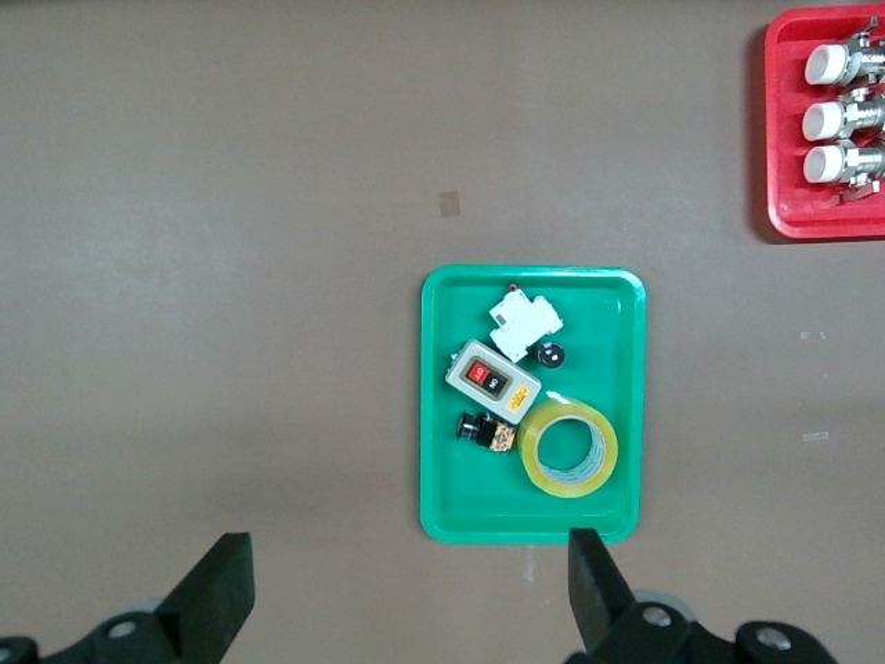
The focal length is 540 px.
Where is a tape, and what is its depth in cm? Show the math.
Location: (573, 483)
Edges: (520, 425), (612, 471)
Apparent span = sqrt((612 - 520)^2 + (471 - 425)^2) = 103 px
Actual span: about 11.7 cm
Depth = focal length * actual span / apparent span = 540 * 11.7 / 103 = 61.3 cm
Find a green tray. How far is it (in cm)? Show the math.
Location: (480, 498)
Edges: (533, 267), (533, 542)
Apparent span = 542 - 267 = 275 px
Actual span: about 32.7 cm
Depth = focal length * actual span / apparent span = 540 * 32.7 / 275 = 64.2 cm
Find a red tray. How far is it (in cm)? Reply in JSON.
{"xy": [806, 210], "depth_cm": 64.6}
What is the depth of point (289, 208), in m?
0.644
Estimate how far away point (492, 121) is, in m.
0.640
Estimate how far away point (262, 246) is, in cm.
64.7
